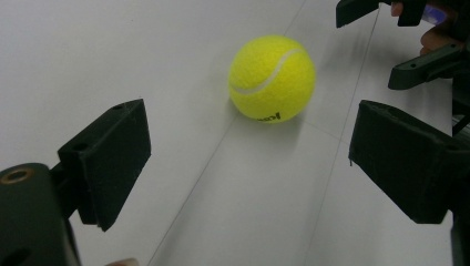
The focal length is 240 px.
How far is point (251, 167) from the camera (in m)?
0.188
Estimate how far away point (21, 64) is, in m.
0.190
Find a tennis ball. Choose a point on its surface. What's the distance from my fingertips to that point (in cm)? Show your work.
Where the fingertips would meet: at (245, 122), depth ≈ 10.8 cm
Tennis ball: at (272, 74), depth ≈ 15.7 cm
Ahead = object depth − fingertip depth = 15.7 − 10.8 = 4.9 cm
Right of the fingertips ≈ 2.0 cm
Down from the fingertips ≈ -3.4 cm
Straight-line distance = √(ahead² + right² + down²) = √(4.9² + 2.0² + (-3.4)²) = 6.3 cm
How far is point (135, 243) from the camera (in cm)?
14.8
